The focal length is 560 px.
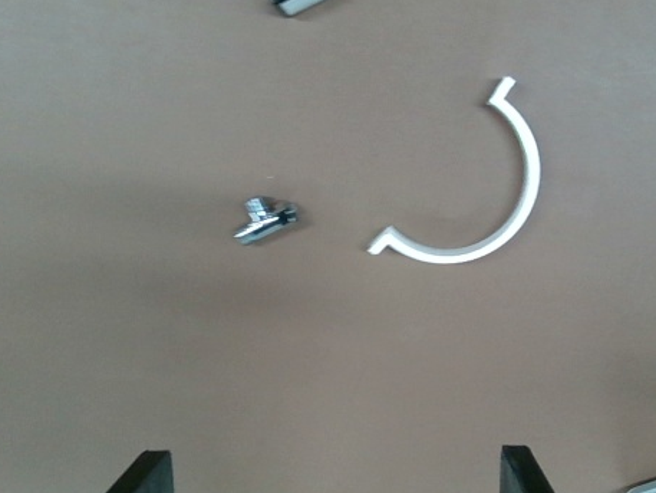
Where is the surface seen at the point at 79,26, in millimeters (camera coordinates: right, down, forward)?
(-224, -200, 524)

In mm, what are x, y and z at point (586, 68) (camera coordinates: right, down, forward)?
(224, -154, 463)

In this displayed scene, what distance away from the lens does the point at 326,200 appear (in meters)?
0.52

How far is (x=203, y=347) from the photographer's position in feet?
1.89

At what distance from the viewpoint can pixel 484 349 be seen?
1.749 feet

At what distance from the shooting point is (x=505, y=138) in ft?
1.60

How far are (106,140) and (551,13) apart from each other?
1.376ft

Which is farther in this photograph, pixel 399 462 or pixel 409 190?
pixel 399 462

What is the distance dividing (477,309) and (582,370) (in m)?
0.12

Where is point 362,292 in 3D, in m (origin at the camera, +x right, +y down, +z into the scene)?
(0.034, 0.045, 0.539)

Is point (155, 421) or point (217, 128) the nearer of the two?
point (217, 128)

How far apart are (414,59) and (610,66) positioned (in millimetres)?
170

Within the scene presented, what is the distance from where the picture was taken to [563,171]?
0.48 m

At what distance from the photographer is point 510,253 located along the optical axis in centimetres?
50.8

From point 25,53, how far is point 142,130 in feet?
0.42

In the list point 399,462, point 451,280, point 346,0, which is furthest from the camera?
point 399,462

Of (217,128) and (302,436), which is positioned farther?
(302,436)

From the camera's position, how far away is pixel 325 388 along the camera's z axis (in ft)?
1.86

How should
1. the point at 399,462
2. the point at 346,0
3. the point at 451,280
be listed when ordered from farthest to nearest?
the point at 399,462 > the point at 451,280 > the point at 346,0

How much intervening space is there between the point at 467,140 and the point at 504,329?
7.28 inches

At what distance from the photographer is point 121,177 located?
0.55 meters

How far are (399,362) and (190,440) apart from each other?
24.3 cm

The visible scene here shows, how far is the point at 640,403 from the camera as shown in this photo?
1.706 feet
